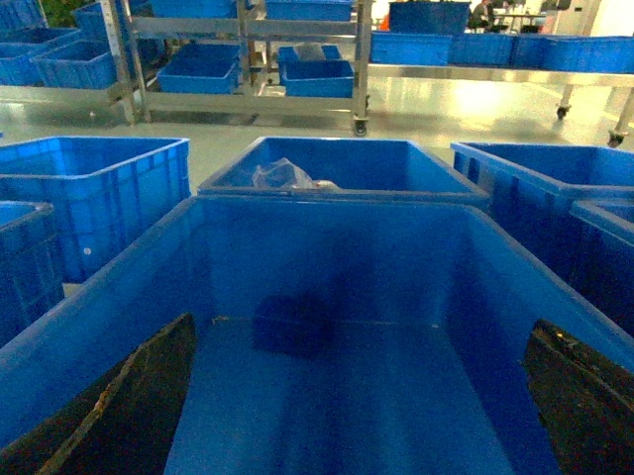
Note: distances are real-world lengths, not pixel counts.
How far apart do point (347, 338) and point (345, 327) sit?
0.072 ft

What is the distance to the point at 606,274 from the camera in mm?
405

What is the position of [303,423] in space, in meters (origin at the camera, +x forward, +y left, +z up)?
(0.364, 0.019, -0.160)

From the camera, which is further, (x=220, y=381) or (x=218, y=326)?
(x=218, y=326)

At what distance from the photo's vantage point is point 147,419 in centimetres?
7.9

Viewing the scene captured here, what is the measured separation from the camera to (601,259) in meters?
0.412

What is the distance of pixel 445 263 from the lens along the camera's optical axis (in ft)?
1.508

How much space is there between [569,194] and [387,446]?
352mm

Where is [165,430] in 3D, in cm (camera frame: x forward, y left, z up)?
(8.8, 3.5, -4.0)

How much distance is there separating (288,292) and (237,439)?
7.29 inches

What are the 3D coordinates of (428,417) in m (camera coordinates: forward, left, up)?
(0.368, -0.095, -0.157)

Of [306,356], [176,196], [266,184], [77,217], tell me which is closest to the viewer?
[306,356]

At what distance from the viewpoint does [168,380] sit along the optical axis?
0.087m

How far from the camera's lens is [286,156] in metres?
0.907

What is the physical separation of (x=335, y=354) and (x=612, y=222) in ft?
1.023

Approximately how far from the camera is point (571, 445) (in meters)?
0.083

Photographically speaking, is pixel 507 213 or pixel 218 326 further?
pixel 507 213

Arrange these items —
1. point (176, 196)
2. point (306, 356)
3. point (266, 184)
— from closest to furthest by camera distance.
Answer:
1. point (306, 356)
2. point (266, 184)
3. point (176, 196)

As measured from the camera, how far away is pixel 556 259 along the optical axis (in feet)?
1.615

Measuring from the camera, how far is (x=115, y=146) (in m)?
0.900

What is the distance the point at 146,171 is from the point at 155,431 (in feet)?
2.302

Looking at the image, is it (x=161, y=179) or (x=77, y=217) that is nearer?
(x=77, y=217)

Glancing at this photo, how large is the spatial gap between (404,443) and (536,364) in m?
0.286
